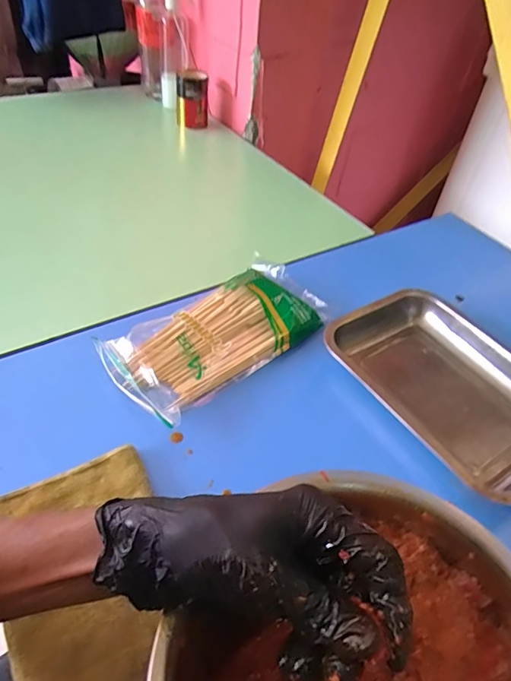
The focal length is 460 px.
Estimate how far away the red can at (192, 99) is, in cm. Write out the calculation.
Endpoints: (192, 69), (192, 129)
Physical size ≈ 12.8 cm
Size in the image = 129 − 69 = 60 px
Depth = focal length × physical size / size in the image = 460 × 12.8 / 60 = 98.1 cm
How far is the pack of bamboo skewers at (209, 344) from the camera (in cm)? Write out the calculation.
Endpoints: (122, 391), (317, 296)
Physical size ≈ 25.1 cm
Size in the image = √((317 − 122)² + (391 − 296)²) = 217 px
Depth = focal length × physical size / size in the image = 460 × 25.1 / 217 = 53.2 cm
